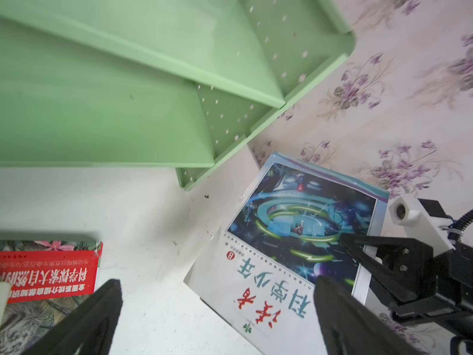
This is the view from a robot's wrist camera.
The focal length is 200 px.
(1) Could you tell me how far to the left or right the blue-swirl book at <293, 240> is from the fingers?
[1] 9.8 centimeters to the left [2] 9.8 centimeters to the right
Solution: 2
(2) What lateral correction lines the TCP up with the green-and-red nature book at <31, 270>?
[1] 22.5 centimeters to the left [2] 22.5 centimeters to the right
Solution: 1
(3) How far ahead, along the approach direction, is the blue-swirl book at <293, 240> from the gripper fingers?
[1] 6.4 centimeters [2] 1.3 centimeters [3] 14.0 centimeters [4] 2.9 centimeters
Solution: 3
(4) What's the approach-axis offset to the green-and-red nature book at <31, 270> from the fingertips?
[1] 10.1 centimeters [2] 18.0 centimeters
Solution: 1
